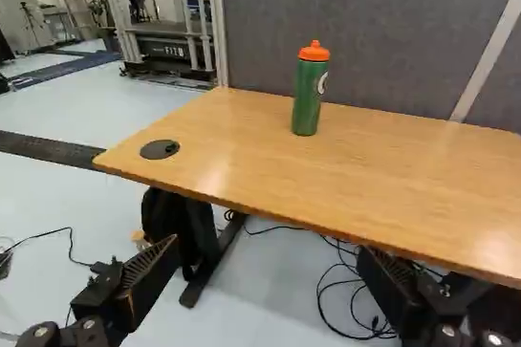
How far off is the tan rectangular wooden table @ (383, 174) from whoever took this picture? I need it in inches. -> I'd estimate 20.0 inches.
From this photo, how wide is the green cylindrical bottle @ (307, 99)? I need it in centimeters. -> About 6.9 centimeters across.
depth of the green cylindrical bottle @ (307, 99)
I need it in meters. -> 0.565 meters from the camera.
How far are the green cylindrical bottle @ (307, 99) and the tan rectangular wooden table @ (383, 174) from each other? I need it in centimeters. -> About 25.5 centimeters apart.
